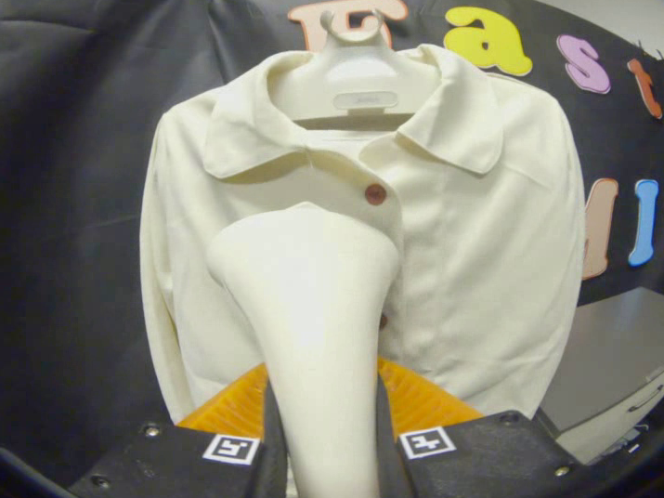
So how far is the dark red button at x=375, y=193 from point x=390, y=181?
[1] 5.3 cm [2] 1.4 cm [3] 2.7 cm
[2] 1.4 cm

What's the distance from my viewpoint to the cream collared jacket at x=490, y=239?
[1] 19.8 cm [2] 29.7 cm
[1] 19.8 cm

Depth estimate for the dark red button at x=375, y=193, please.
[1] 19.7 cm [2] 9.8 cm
[1] 19.7 cm

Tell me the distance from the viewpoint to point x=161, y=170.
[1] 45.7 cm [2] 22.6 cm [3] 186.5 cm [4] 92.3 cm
[2] 22.6 cm

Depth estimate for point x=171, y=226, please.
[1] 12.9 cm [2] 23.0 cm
[2] 23.0 cm

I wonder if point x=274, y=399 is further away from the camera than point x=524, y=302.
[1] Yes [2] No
[2] No

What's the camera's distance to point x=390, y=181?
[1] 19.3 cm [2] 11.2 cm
[1] 19.3 cm

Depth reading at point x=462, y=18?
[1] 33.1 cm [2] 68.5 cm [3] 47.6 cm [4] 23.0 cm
[3] 47.6 cm

